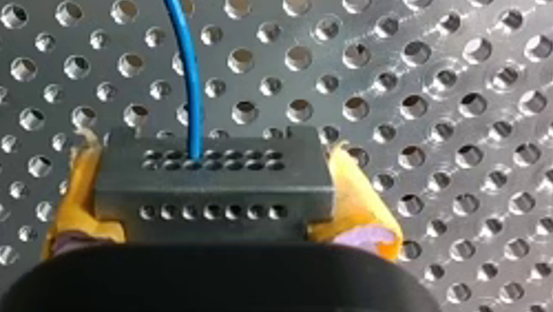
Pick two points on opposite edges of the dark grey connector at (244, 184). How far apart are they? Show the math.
Physical size ≈ 4.1 cm
Endpoints: (93, 186), (330, 183)
Apparent size = sqrt((330 - 93)^2 + (186 - 183)^2) = 237 px
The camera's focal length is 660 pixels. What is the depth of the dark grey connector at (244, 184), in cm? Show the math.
Depth = focal length * physical size / apparent size = 660 * 4.1 / 237 = 11.4 cm
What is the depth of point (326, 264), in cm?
7.8
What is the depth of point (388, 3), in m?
0.226
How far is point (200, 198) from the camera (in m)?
0.113
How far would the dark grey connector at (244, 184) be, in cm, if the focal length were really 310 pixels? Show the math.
Depth = focal length * physical size / apparent size = 310 * 4.1 / 237 = 5.4 cm
